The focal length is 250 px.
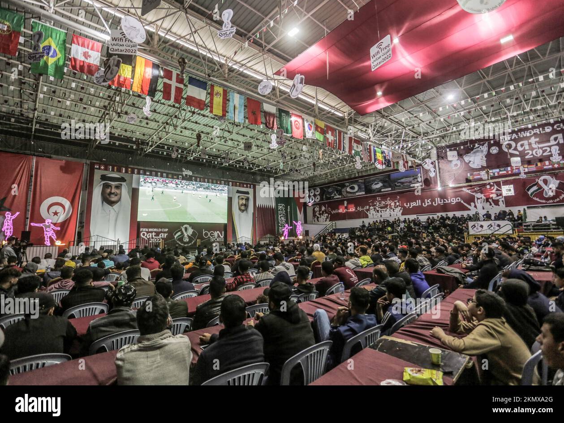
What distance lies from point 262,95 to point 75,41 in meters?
5.18

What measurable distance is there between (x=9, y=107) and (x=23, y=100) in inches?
41.1

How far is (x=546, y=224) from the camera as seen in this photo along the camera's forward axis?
11621mm

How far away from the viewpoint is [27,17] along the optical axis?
5.18m

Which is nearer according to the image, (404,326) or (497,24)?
(404,326)

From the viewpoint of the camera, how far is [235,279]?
4.26 metres

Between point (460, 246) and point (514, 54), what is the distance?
5.33 meters

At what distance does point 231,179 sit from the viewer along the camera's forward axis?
1934 cm

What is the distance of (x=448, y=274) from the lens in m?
4.89

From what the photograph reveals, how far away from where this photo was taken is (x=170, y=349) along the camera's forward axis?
1430 mm

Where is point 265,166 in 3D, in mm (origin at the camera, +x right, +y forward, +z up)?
(-1265, 19036, 3499)

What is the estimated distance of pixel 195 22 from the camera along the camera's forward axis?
634 centimetres

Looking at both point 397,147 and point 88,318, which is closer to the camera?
point 88,318

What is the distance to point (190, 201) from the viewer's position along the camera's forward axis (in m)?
16.0

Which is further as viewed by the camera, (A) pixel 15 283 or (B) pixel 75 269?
(B) pixel 75 269

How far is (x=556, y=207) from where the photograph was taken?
1295cm

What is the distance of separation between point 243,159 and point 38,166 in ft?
34.3

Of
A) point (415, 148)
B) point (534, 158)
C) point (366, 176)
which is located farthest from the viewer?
point (366, 176)

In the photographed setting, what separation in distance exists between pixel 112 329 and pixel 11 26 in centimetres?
592

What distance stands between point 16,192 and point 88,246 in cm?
354

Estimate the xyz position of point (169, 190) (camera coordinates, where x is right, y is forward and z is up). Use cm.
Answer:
(-691, 1523, 128)

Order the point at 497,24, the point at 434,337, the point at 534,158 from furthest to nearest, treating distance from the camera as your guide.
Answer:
the point at 534,158 → the point at 497,24 → the point at 434,337

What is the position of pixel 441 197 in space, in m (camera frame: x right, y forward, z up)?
(10.93, 16.86, 0.94)
